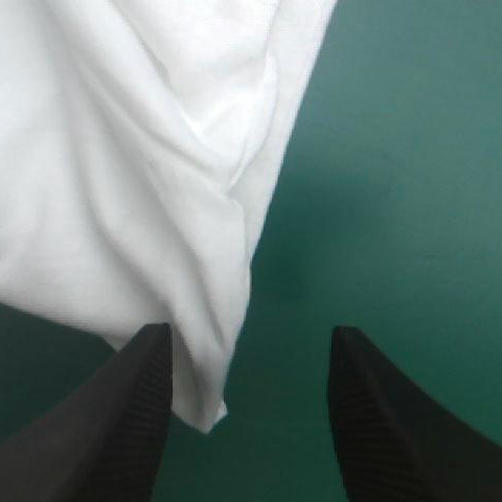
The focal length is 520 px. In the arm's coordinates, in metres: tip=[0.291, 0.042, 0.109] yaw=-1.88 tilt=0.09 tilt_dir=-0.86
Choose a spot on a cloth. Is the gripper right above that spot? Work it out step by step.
Cloth: pixel (98, 140)
Going straight down, the gripper lands at: (248, 335)
Offset right in the image ≈ -0.038 m
Offset up in the image ≈ 0.049 m
Image right, in the arm's axes = (cos(yaw), sin(yaw)) = (cos(-1.88), sin(-1.88)) = (-0.304, -0.953)
Image up, in the arm's axes = (-sin(yaw), cos(yaw)) = (0.953, -0.304)
Move = offset right · image right + offset up · image up = -0.038 · (-0.304, -0.953) + 0.049 · (0.953, -0.304) = (0.058, 0.021) m
Goal = tip + move = (0.291, 0.042) + (0.058, 0.021) = (0.349, 0.063) m
Length of the move = √(0.058² + 0.021²) = 0.062 m
Lined up (within 0.02 m)? 0.062 ≥ 0.02, so no
